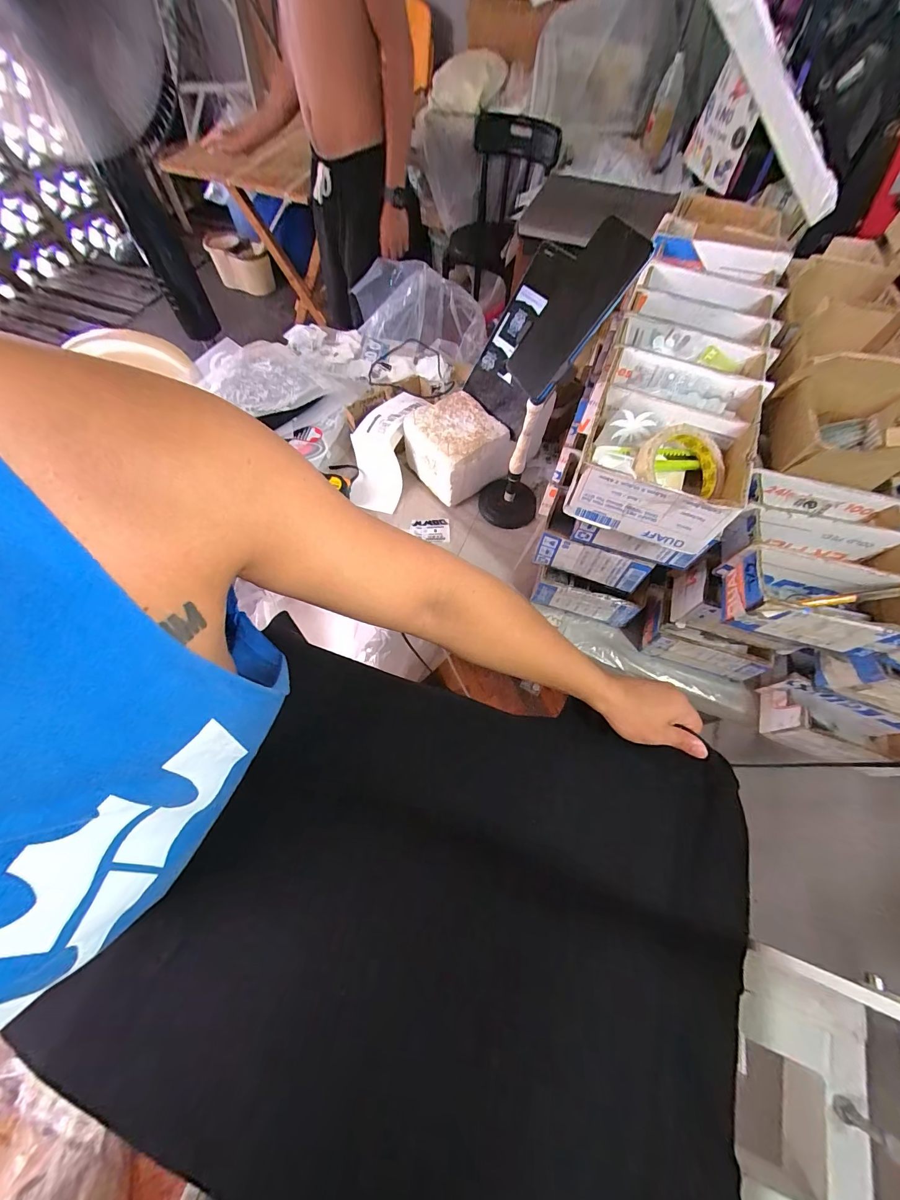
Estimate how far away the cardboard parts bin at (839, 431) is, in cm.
44.2
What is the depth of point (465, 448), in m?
0.672
